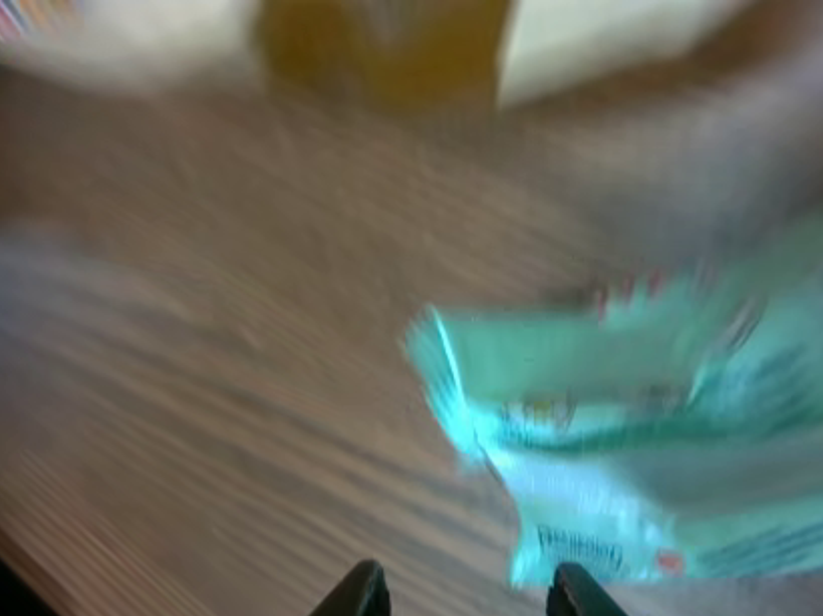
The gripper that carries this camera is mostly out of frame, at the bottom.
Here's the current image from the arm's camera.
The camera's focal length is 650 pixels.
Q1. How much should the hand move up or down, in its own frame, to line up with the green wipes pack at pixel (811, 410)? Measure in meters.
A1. up 0.021 m

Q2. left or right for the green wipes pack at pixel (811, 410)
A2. right

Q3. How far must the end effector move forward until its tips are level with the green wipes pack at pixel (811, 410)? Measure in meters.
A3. around 0.019 m

